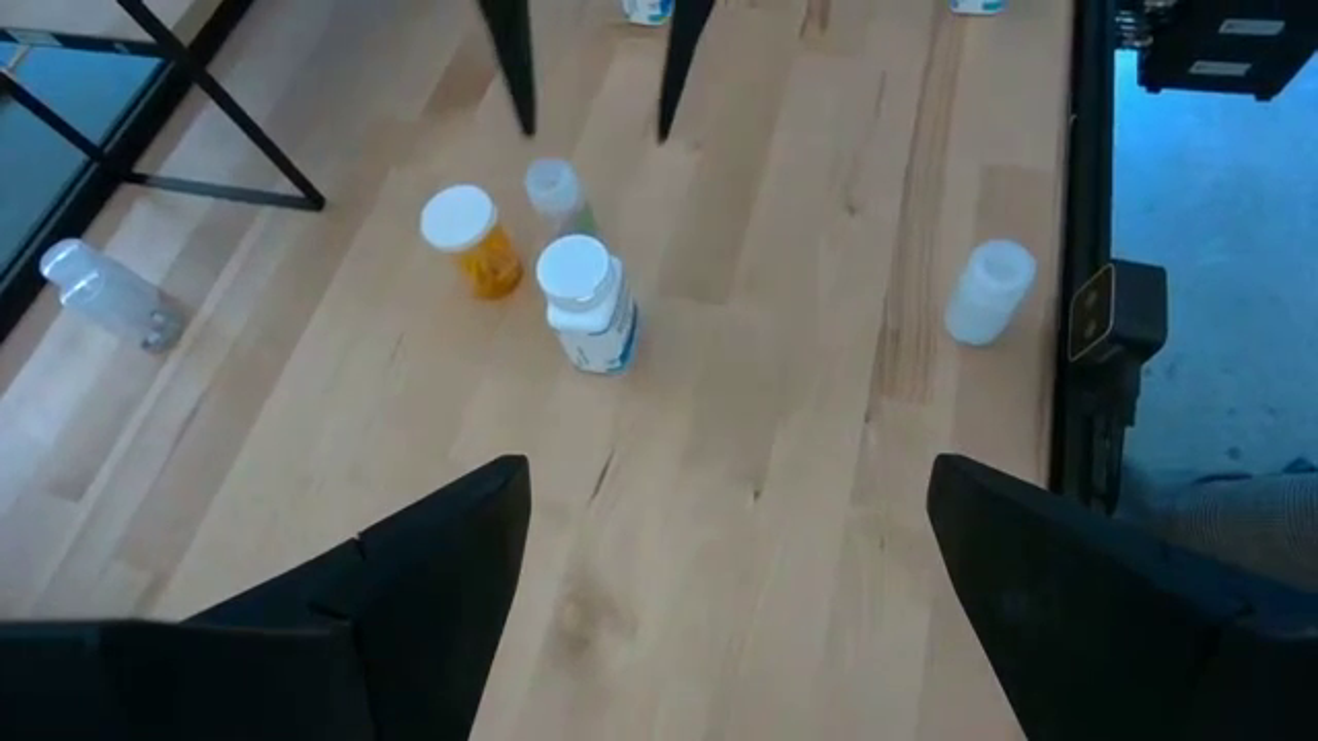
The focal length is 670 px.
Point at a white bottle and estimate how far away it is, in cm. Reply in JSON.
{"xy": [579, 270], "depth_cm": 34.8}
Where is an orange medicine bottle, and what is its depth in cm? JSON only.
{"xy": [464, 233], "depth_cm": 39.3}
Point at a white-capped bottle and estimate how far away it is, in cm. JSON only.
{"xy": [108, 291], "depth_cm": 43.6}
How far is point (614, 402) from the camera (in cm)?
40.5
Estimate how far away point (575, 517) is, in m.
0.379
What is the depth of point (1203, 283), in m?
1.317
